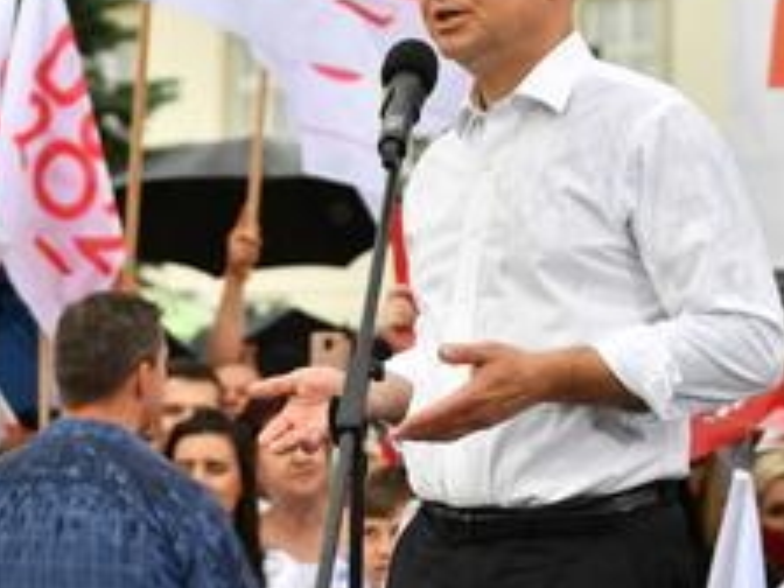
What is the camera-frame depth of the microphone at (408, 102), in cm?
394.3
